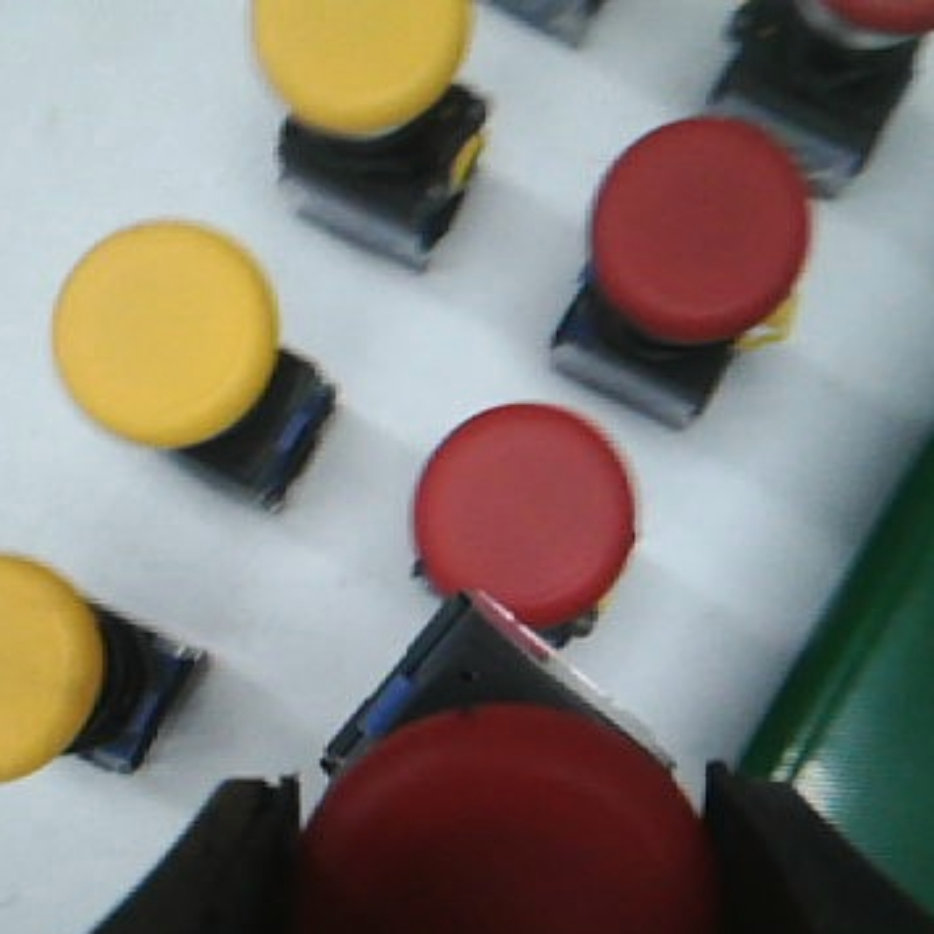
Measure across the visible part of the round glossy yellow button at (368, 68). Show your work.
Actual span ≈ 3.3 cm
Endpoints: (263, 68), (457, 68)
Apparent span = 457 − 263 = 194 px
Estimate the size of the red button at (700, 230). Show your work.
Actual span ≈ 3.8 cm
Endpoints: (700, 119), (700, 342)
Apparent span = 342 − 119 = 223 px
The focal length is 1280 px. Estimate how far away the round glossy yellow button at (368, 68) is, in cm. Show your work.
Depth = focal length × actual span ÷ apparent span = 1280 × 3.3 ÷ 194 = 21.8 cm
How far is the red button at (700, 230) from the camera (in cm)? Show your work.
Depth = focal length × actual span ÷ apparent span = 1280 × 3.8 ÷ 223 = 21.8 cm
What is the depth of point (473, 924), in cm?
10.8
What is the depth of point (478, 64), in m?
0.30
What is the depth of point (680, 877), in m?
0.11
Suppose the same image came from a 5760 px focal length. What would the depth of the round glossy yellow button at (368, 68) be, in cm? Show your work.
Depth = focal length × actual span ÷ apparent span = 5760 × 3.3 ÷ 194 = 98.0 cm
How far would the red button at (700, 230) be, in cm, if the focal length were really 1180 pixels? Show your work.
Depth = focal length × actual span ÷ apparent span = 1180 × 3.8 ÷ 223 = 20.1 cm
